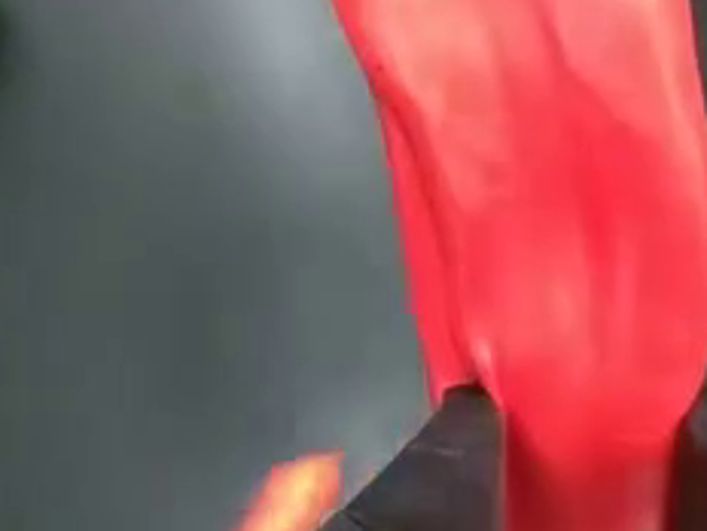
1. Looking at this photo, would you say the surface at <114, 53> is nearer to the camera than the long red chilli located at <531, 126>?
nope
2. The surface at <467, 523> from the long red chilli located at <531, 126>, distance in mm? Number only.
38
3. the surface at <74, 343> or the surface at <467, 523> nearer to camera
surface at <467, 523>
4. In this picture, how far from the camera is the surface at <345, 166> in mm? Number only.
350
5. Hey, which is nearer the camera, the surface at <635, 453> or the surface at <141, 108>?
surface at <635, 453>
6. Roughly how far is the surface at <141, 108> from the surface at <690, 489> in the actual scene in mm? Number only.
316
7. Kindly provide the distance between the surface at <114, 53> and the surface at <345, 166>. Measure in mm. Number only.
102
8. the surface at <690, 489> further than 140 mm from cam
nope
